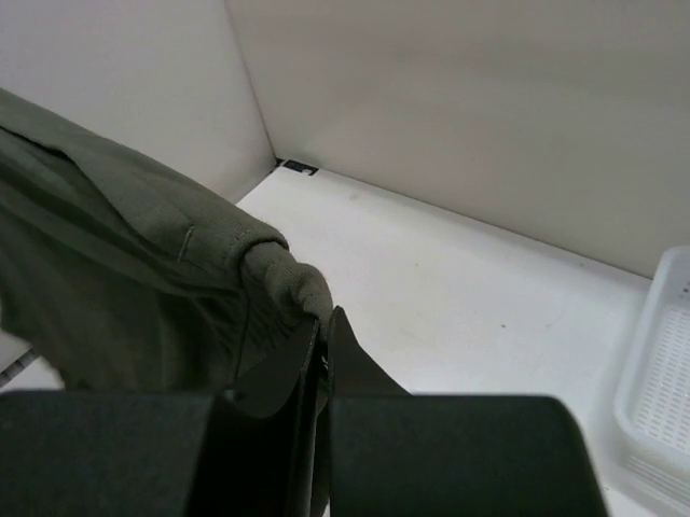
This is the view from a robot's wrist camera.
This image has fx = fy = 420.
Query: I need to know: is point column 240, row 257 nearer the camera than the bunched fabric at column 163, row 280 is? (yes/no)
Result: Yes.
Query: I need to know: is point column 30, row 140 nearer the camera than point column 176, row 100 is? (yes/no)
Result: Yes.
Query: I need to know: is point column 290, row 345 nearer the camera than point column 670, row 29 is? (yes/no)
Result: Yes.
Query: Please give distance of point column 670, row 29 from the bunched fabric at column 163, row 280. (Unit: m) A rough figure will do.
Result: 0.62 meters.
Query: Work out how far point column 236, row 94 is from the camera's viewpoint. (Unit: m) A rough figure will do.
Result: 1.03 meters.
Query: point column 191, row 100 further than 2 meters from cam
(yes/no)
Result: No.
